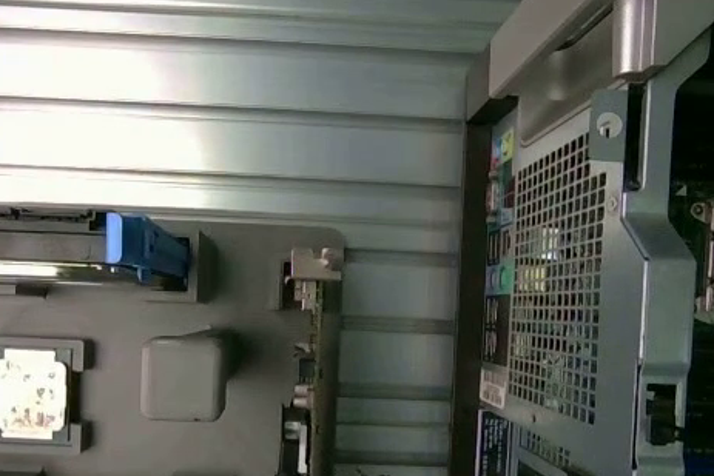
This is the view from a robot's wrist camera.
> Coming at the square processor at (25, 392) from the same side as the grey upright post at (184, 376): is that the right or left in the camera image?
[a] right
[b] left
a
> With image x growing to the right, if the target is the square processor at (25, 392) and the gripper is at the gpu at (301, 404), is the error (target x minus gripper x) positive or negative?
[a] positive
[b] negative
b
> Which direction, left or right, would you tug the grey upright post at (184, 376) to get it nearer the middle of the image?
[a] left
[b] right
b
